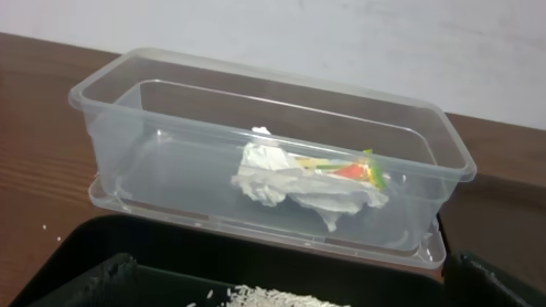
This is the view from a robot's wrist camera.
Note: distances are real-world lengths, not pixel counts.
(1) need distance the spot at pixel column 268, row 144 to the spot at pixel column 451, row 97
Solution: The distance is about 44.9 cm.
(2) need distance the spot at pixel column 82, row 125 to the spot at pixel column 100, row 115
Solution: The distance is about 18.2 cm.
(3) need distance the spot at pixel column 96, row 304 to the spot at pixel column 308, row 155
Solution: The distance is about 20.6 cm.
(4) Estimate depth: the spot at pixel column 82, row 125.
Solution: Estimated at 42.9 cm.
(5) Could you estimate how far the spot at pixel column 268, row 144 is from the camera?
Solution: The depth is 27.0 cm.
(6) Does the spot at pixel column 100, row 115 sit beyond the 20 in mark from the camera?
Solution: Nope.
